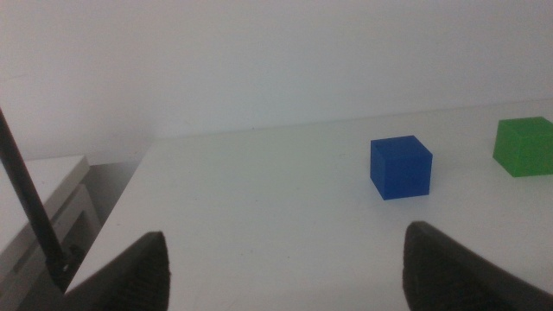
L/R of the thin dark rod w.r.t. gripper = left
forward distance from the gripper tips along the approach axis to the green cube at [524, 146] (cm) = 31
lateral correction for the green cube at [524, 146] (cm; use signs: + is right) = 27
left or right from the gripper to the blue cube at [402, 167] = right
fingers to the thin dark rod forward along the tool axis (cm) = 28
